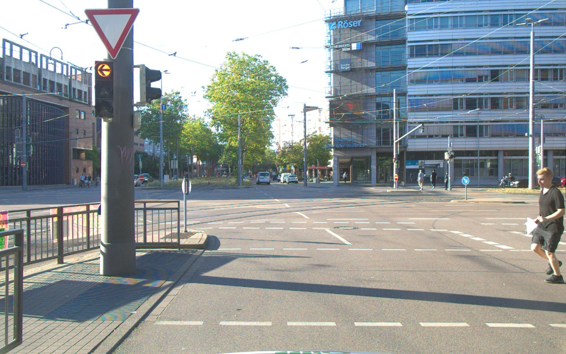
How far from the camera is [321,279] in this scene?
714 cm

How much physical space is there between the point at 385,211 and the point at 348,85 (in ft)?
148

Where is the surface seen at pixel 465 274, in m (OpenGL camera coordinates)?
(2.82, -1.52, -7.56)

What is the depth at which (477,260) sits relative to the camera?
8.88 metres

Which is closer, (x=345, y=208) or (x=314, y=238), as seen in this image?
(x=314, y=238)

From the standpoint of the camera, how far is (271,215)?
18.6 m

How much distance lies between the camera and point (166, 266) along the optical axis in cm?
802

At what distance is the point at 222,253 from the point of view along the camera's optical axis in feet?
31.5

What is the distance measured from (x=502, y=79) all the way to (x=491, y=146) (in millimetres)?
8125

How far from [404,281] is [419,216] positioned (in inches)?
432

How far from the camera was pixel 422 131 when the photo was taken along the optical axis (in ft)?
198

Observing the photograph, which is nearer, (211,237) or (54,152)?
(211,237)

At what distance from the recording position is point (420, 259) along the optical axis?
8828 mm

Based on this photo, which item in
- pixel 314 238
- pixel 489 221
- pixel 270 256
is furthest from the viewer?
pixel 489 221

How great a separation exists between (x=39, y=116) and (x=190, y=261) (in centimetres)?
7102

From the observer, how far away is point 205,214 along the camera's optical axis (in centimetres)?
1924

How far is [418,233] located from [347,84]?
53016 mm

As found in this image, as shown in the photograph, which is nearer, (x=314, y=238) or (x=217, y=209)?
(x=314, y=238)

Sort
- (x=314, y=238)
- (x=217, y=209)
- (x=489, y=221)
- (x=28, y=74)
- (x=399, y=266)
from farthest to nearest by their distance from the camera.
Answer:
(x=28, y=74) > (x=217, y=209) > (x=489, y=221) > (x=314, y=238) > (x=399, y=266)

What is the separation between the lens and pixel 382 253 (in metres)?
9.54

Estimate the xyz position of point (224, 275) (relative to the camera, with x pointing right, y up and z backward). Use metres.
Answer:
(-1.00, -1.51, -7.48)

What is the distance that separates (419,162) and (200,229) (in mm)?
52641

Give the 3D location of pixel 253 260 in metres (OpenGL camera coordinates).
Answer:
(-0.62, -1.51, -8.78)
